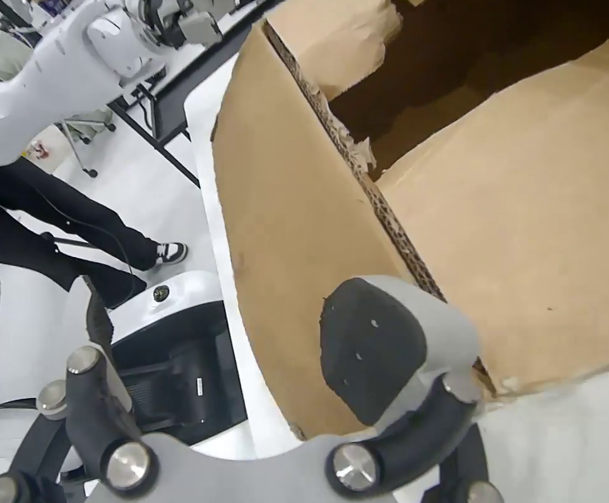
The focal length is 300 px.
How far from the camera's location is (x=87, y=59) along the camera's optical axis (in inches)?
13.27

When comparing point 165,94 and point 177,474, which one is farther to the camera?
point 165,94

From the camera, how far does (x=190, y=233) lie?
4.070 feet

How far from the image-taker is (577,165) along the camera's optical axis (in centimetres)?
11.8

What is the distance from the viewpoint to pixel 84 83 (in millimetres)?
360

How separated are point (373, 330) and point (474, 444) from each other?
0.117 ft

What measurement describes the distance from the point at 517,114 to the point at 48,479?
0.20 meters

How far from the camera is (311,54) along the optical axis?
7.96 inches

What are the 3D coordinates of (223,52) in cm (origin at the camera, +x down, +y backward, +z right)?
(-68.2, -98.8, -27.3)

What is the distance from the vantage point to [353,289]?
0.10 m

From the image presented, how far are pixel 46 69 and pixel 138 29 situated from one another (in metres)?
0.16

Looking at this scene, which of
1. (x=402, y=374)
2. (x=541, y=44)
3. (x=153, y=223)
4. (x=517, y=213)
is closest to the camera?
(x=402, y=374)

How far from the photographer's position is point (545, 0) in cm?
27.5

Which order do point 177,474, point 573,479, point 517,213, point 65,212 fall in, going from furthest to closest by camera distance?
point 65,212 > point 573,479 > point 517,213 > point 177,474

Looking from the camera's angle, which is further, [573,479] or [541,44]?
[541,44]

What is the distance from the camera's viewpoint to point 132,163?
1638 millimetres

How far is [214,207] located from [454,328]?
0.36m

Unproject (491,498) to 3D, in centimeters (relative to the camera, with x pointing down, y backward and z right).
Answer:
(5.3, -7.0, 4.1)

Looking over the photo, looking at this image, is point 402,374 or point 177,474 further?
point 402,374

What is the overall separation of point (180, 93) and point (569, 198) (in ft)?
3.68

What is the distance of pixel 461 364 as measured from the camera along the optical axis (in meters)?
0.08

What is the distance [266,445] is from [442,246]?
24.4 centimetres

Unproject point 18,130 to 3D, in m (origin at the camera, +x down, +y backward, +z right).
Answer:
(-0.181, -0.390, -0.430)
